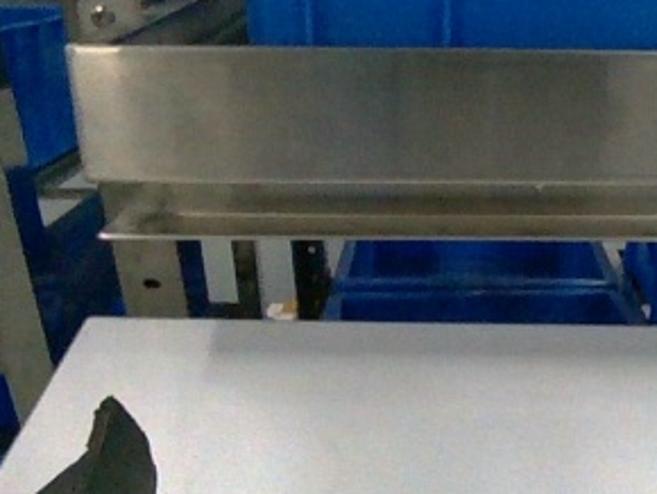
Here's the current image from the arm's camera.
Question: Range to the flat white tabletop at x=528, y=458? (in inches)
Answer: The flat white tabletop at x=528, y=458 is at a depth of 17.7 in.

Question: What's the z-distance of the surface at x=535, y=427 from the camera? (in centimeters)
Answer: The camera is separated from the surface at x=535, y=427 by 47.0 cm.

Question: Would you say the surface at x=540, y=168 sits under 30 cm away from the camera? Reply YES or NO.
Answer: NO

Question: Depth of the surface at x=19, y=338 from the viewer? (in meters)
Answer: The camera sees the surface at x=19, y=338 at a depth of 0.681 m.

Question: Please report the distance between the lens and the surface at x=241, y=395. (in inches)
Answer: Along the camera's viewing axis, the surface at x=241, y=395 is 20.0 in out.

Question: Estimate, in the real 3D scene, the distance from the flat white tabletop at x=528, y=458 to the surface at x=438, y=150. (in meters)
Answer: A string stretched from the flat white tabletop at x=528, y=458 to the surface at x=438, y=150 would measure 0.161 m.

